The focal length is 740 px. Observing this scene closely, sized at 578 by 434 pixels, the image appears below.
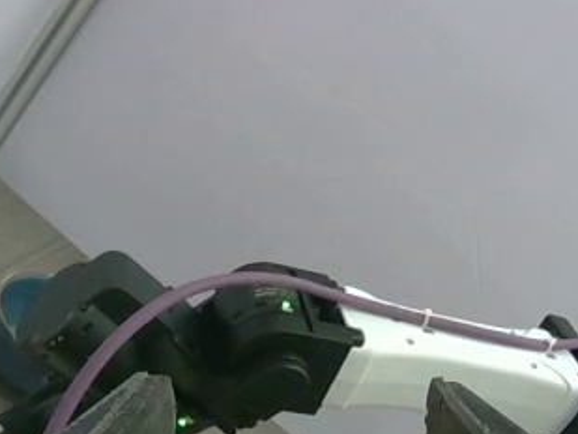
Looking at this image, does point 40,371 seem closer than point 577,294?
Yes

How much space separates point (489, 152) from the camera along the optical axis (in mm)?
854

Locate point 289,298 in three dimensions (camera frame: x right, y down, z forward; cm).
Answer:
(0.0, 4.6, 41.0)

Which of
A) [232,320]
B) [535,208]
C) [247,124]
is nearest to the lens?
[232,320]

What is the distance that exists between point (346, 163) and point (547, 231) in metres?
0.250

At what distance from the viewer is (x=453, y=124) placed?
0.857 meters

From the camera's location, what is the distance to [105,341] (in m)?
0.370

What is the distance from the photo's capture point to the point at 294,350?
0.391m

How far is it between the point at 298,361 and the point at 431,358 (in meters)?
0.087

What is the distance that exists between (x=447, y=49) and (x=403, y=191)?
0.554 feet

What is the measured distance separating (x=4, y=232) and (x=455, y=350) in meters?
0.611

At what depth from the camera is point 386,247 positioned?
908 mm

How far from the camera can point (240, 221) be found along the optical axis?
942 mm

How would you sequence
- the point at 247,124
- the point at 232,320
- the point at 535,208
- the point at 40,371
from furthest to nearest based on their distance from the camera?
the point at 247,124 > the point at 535,208 > the point at 40,371 > the point at 232,320

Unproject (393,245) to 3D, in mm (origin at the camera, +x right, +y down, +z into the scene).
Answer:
(129, 37, 906)

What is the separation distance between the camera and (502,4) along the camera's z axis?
81.7 cm

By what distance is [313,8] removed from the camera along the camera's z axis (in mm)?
865

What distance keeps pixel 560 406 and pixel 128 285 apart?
0.927 feet

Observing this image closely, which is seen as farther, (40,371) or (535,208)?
(535,208)

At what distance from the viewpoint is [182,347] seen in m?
0.390

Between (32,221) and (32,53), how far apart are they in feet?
0.671

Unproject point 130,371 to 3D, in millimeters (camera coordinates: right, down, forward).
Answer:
(-84, 82, 384)

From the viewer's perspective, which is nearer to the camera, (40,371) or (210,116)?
(40,371)
